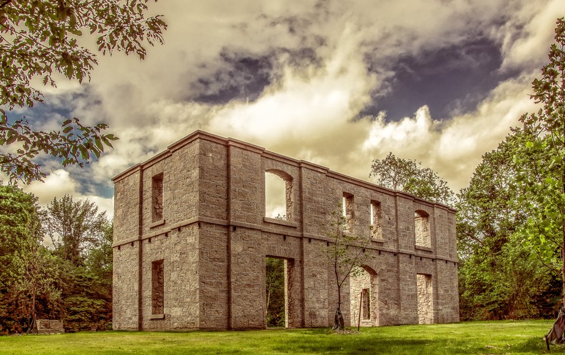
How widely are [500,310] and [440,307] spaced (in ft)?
27.8

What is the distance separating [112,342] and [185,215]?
6.20 meters

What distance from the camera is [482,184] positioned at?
3517cm

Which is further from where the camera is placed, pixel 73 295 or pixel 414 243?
pixel 73 295

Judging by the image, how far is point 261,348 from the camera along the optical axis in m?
12.0

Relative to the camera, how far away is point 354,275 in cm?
1943

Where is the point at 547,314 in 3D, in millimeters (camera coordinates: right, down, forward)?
(17029, 8829, 33031)

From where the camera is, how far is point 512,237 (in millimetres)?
28649

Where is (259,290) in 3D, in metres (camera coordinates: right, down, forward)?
(-0.86, 4.27, 19.41)

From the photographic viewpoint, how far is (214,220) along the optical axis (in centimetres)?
1860

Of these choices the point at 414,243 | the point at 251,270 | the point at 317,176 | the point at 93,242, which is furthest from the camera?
the point at 93,242

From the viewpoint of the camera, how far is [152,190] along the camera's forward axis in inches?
861

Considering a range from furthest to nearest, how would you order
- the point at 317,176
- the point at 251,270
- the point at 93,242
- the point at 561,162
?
the point at 93,242
the point at 317,176
the point at 251,270
the point at 561,162

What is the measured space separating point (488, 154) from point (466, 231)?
18.6ft

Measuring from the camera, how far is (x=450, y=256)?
3053 cm

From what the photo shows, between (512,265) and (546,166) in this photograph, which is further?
(512,265)

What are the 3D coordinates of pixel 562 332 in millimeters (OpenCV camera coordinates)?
(6298, 3492, 11585)

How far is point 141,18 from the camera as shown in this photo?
7.83m

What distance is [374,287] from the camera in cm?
2516

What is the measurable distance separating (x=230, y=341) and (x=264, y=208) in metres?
7.81

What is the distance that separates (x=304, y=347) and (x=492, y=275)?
2338 cm

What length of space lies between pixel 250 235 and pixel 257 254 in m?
0.77

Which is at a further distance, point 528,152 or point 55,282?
point 55,282
